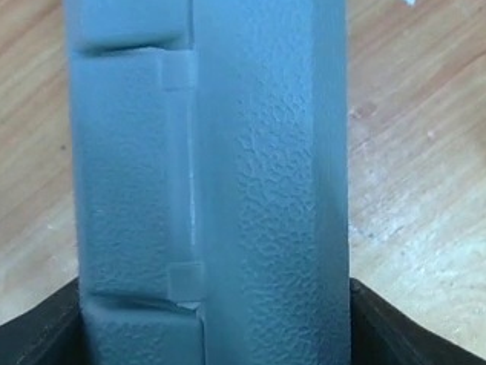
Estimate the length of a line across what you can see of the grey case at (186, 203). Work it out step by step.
Physical span ≈ 4.7 cm
Endpoints: (77, 205), (346, 202)
Apparent span = √((346 − 77)² + (205 − 202)²) = 269 px
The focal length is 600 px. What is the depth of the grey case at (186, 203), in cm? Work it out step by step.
Depth = focal length × physical span ÷ apparent span = 600 × 4.7 ÷ 269 = 10.5 cm
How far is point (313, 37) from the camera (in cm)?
9.7
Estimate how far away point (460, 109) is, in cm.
21.9
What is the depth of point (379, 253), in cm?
22.3
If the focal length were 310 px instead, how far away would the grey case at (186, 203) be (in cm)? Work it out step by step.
Depth = focal length × physical span ÷ apparent span = 310 × 4.7 ÷ 269 = 5.4 cm
